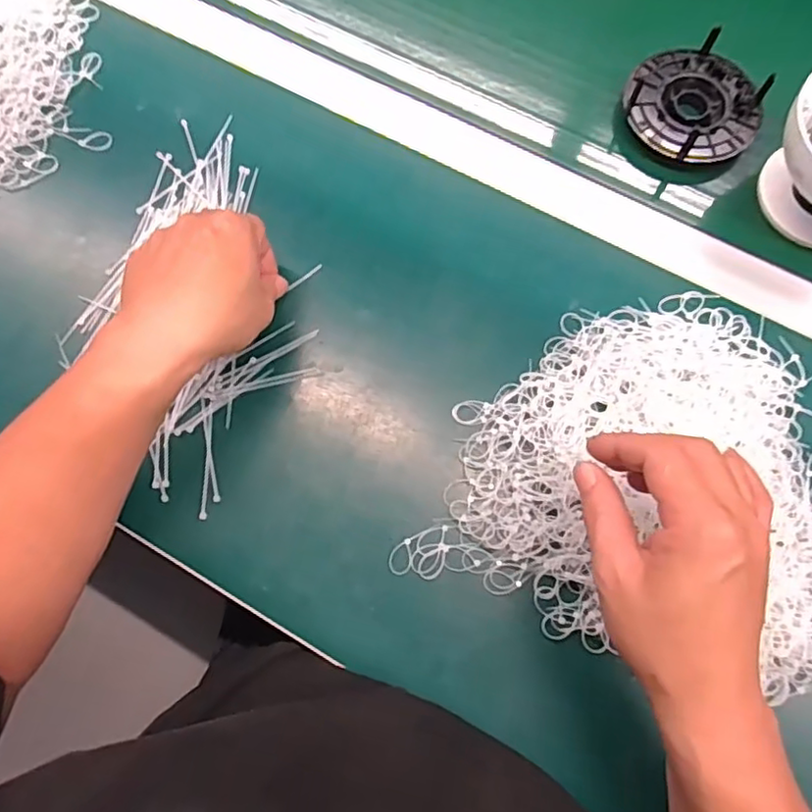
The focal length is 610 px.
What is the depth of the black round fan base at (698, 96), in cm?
46.8
